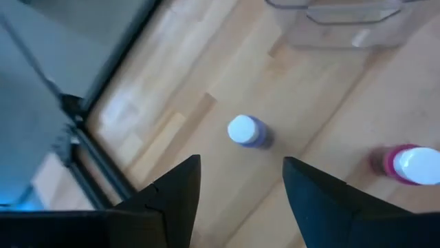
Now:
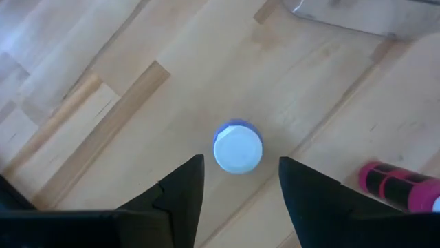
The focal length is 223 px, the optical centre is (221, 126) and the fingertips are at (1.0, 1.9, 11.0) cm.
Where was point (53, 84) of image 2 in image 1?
[150, 116]
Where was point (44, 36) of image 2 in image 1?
[147, 87]
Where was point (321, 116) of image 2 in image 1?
[325, 117]
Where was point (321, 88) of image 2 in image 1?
[323, 95]
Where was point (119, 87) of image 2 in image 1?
[185, 112]
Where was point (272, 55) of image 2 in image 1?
[283, 78]
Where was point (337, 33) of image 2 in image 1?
[331, 53]
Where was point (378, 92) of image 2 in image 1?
[374, 91]
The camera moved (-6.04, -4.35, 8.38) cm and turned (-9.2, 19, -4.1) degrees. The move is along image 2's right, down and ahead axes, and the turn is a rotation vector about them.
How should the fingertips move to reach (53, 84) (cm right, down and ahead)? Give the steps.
Same point in image 1: (150, 116)
Lens distortion: small
Without the rotation = (150, 116) rotated by (9.2, -19, 4.1) degrees = (54, 64)
Shift in y = 64 − 84 = -20 px
Pixels from centre = 64 − 126 = -62 px
Depth = (focal length × move down − pixels from centre × move ahead) / shift = (223 × (-4.35) − (-62) × 8.38) / (-20) = (-970.05 − (-519.56)) / (-20) = -450.49 / (-20) = 22.5 cm
Right of the camera ≈ -17.2 cm
Down from the camera ≈ -4.3 cm
From the fingertips = (right, down, depth) − fingertips = (-17.2, -4.3, 22.5) − (1.0, 1.9, 11.0) = (-18.2, -6.2, 11.5) cm
Between the fingers? no
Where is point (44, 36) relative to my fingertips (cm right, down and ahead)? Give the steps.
Same point in image 1: (147, 87)
Lens distortion: small
Without the rotation = (147, 87) rotated by (9.2, -19, 4.1) degrees = (49, 27)
Shift in y = 27 − 36 = -9 px, too small to triangulate
Estimated depth ≈ 23.0 cm
Right of the camera ≈ -18.5 cm
Down from the camera ≈ -9.4 cm
From the fingertips = (right, down, depth) − fingertips = (-18.5, -9.4, 23.0) − (1.0, 1.9, 11.0) = (-19.5, -11.3, 12.0) cm
Between the fingers? no
